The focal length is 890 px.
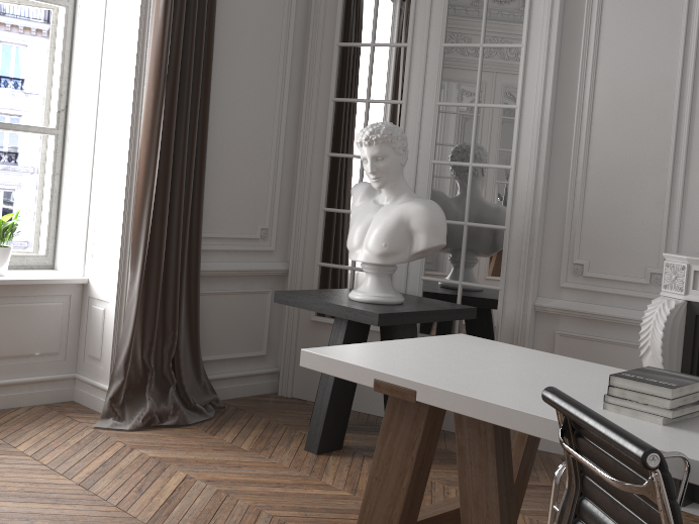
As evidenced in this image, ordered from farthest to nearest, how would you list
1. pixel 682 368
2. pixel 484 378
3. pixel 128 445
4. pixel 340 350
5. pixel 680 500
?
pixel 128 445, pixel 682 368, pixel 340 350, pixel 484 378, pixel 680 500

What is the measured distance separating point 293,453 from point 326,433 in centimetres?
19

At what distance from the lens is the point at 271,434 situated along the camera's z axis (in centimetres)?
474

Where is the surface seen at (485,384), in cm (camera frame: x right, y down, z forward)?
(42, 38, 279)

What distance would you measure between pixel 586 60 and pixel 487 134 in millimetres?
665

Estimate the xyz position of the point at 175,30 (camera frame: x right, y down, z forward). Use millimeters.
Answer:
(-922, -1226, 4722)

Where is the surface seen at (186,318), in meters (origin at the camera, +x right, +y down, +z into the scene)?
(-0.90, 0.31, 5.02)

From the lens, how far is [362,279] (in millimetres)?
5308

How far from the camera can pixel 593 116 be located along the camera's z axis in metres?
4.64

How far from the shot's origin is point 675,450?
2183 millimetres

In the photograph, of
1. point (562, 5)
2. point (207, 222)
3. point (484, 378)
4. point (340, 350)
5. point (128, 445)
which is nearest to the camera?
point (484, 378)

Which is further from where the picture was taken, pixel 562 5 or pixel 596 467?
pixel 562 5

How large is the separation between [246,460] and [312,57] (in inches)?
97.3

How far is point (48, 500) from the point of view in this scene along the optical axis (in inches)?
142

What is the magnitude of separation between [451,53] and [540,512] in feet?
8.29

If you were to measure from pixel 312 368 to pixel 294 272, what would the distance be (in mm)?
2464

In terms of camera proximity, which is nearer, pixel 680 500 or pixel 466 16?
pixel 680 500

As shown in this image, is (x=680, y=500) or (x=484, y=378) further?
(x=484, y=378)

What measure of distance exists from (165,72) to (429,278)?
6.01 feet

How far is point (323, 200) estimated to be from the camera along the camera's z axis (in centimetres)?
541

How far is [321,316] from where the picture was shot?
17.9 ft

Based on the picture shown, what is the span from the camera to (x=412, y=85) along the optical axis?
5101 millimetres

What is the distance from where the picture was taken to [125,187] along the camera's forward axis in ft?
15.7
